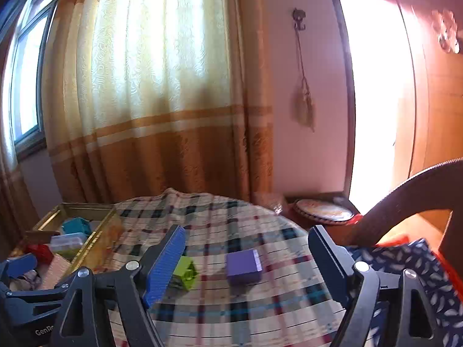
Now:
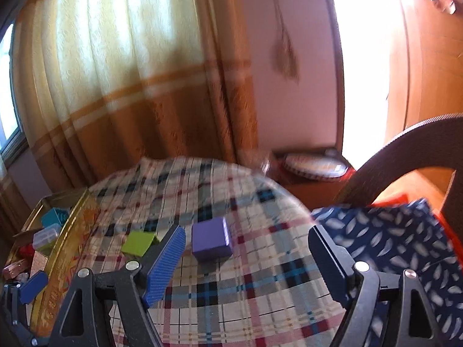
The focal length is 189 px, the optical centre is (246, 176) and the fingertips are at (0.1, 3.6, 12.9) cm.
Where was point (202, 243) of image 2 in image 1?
[235, 270]
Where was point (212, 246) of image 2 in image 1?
[244, 272]
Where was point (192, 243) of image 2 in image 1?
[226, 269]
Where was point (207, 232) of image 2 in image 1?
[240, 261]
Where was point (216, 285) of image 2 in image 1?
[247, 304]
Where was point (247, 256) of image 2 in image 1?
[275, 281]
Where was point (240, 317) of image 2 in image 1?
[270, 329]
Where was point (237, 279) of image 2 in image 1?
[266, 299]
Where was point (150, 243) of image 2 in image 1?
[186, 267]
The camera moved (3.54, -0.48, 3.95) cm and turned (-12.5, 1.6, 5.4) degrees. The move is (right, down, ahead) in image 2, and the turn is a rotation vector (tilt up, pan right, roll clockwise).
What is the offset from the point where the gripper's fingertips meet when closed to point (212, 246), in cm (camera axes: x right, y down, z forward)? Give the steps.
Match in image 1: (244, 272)
Lens distortion: too large to triangulate
Depth ≈ 17.2 cm
Right of the camera ≈ -3.3 cm
Down from the camera ≈ 6.7 cm
Offset = (right, down, depth) − fingertips = (-3.3, 6.7, 17.2) − (0.1, 3.6, 12.9) = (-3.4, 3.1, 4.3) cm
Would the fingertips close on that exact spot? no
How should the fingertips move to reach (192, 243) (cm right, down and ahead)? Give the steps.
Match in image 1: (226, 269)
Lens distortion: too large to triangulate
Depth ≈ 17.8 cm
Right of the camera ≈ -5.4 cm
Down from the camera ≈ 6.8 cm
Offset = (right, down, depth) − fingertips = (-5.4, 6.8, 17.8) − (0.1, 3.6, 12.9) = (-5.5, 3.2, 4.9) cm
Would the fingertips close on that exact spot? no
